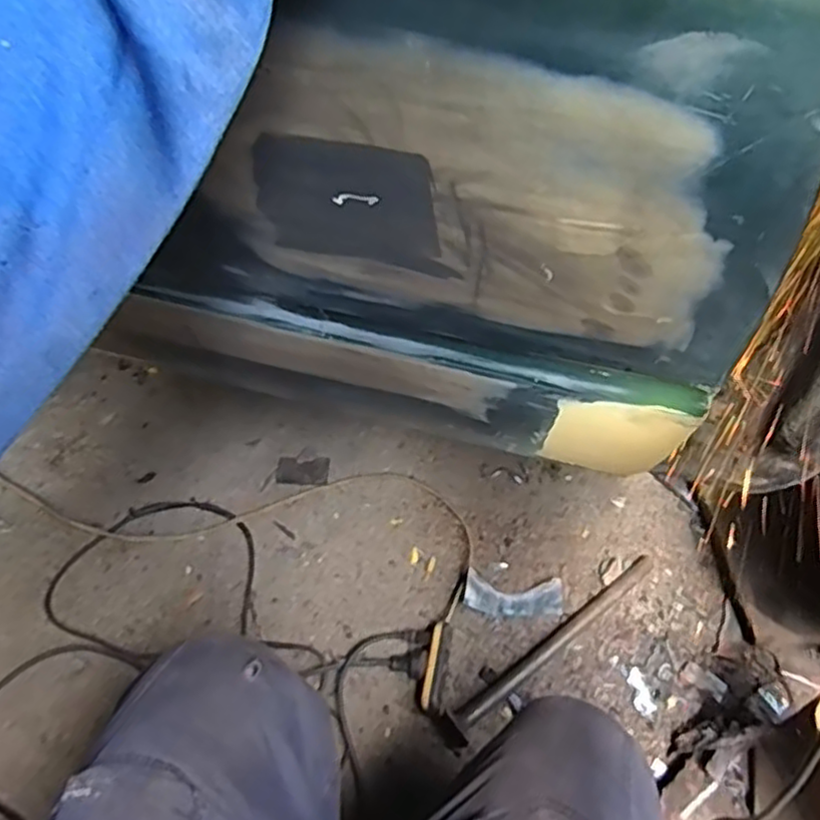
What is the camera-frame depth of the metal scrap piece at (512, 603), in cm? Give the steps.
Edges: (463, 592), (563, 603)
Actual span across the line of sight ~ 14.5 cm
Span in the image = sqrt((563 - 463)**2 + (603 - 592)**2) = 101 px
Focal length ~ 690 px
Distance from the camera = focal length * actual span / span in the image = 690 * 14.5 / 101 = 99.1 cm
